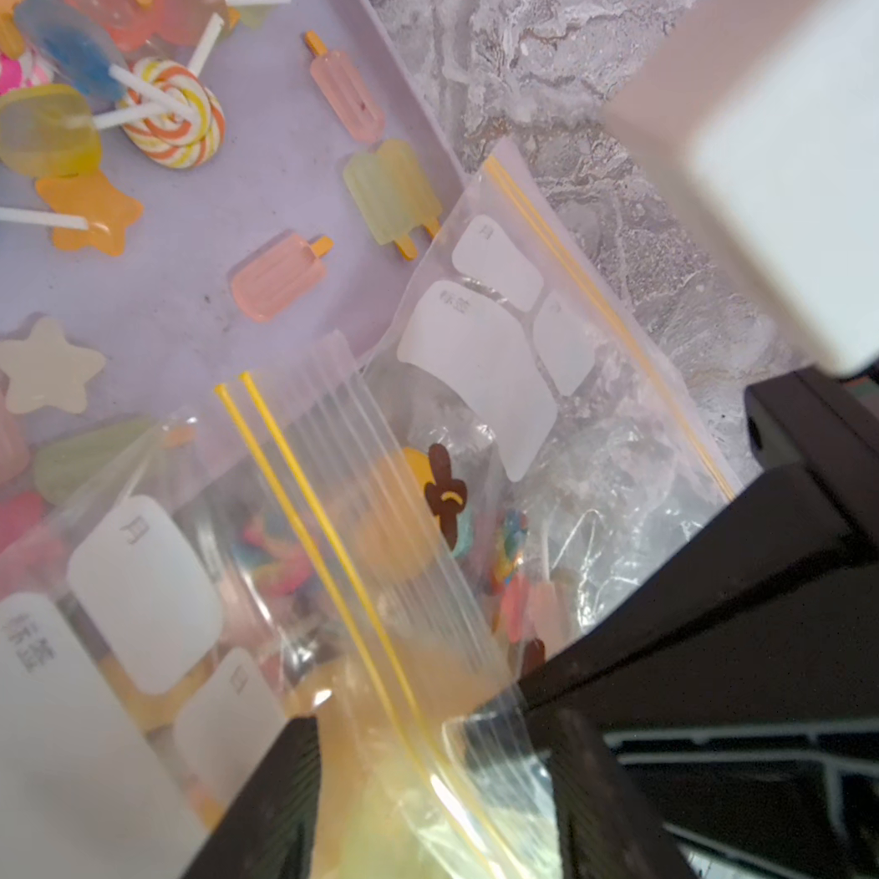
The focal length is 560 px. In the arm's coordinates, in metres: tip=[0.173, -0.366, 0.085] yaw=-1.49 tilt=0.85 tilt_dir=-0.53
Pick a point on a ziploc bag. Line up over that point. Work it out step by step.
Ziploc bag: pixel (615, 495)
Going straight down, the gripper lands at: (296, 664)
Gap right in the image ≈ 0.108 m
Gap up in the image ≈ 0.045 m
Image right, in the arm's axes = (cos(yaw), sin(yaw)) = (cos(-1.49), sin(-1.49)) = (0.081, -0.997)
Image up, in the arm's axes = (-sin(yaw), cos(yaw)) = (0.997, 0.081)
Move = gap right * image right + gap up * image up = 0.108 * (0.081, -0.997) + 0.045 * (0.997, 0.081) = (0.054, -0.104) m
Target = tip + move = (0.173, -0.366) + (0.054, -0.104) = (0.227, -0.470) m
Distance to move = sqrt(0.054^2 + (-0.104)^2) = 0.117 m
Lined up to begin with (within 0.02 m)? 0.117 >= 0.02, so no
